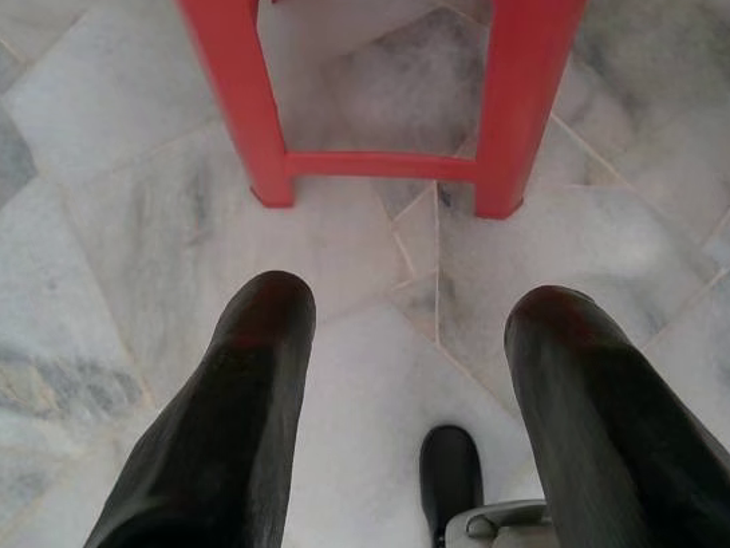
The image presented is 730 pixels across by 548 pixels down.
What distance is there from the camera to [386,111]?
696 mm

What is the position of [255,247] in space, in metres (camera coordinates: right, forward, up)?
(-0.137, 0.678, 0.033)

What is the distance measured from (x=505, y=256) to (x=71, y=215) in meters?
0.555

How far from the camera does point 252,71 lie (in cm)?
41.4

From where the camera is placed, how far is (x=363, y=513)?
2.018 ft

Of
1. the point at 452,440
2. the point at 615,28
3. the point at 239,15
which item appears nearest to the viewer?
the point at 239,15

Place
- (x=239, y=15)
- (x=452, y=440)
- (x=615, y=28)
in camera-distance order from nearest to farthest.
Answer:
(x=239, y=15) < (x=452, y=440) < (x=615, y=28)

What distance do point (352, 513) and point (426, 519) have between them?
0.085 m

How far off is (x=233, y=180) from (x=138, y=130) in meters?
0.149

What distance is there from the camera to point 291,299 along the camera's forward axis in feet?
0.303

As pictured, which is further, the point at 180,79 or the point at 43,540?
the point at 180,79

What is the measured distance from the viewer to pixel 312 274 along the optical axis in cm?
66.7

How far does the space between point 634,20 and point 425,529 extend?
0.683 meters

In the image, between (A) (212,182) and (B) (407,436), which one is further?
(A) (212,182)

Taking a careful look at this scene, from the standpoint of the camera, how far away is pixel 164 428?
6.3cm

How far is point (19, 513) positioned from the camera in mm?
643

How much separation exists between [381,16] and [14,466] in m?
0.729

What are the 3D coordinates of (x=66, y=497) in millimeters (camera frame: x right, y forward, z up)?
(-358, 642, -268)

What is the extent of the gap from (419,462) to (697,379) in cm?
33.8

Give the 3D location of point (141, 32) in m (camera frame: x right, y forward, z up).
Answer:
(-0.305, 0.748, 0.329)

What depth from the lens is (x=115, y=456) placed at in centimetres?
64.6

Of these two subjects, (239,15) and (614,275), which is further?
(614,275)

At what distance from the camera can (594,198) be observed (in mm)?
662
